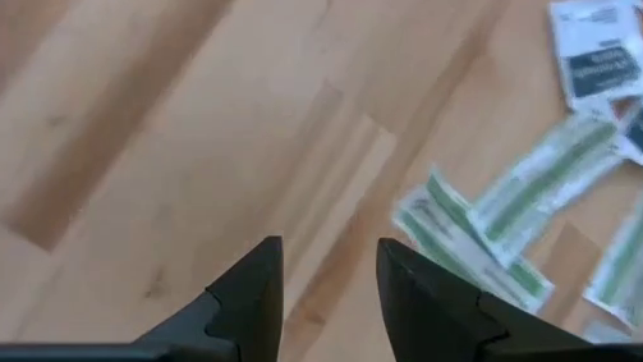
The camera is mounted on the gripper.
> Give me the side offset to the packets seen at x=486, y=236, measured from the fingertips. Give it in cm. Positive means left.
-7.4
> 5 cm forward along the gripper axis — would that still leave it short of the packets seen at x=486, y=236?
yes
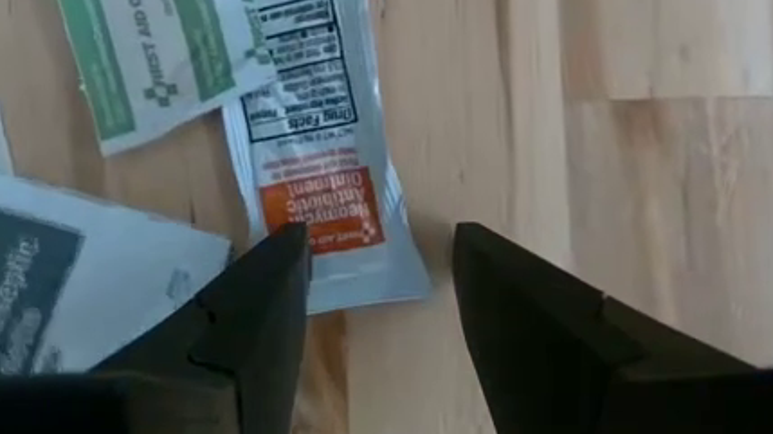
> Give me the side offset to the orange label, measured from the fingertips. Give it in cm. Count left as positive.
+1.2
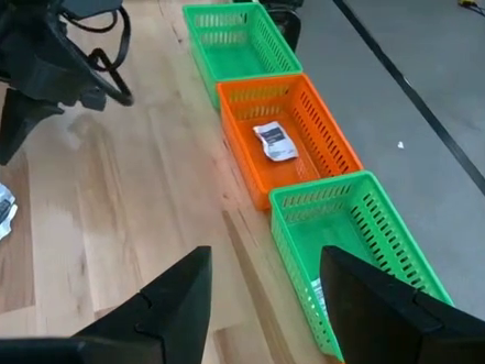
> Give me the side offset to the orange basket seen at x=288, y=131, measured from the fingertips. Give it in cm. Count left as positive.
-5.1
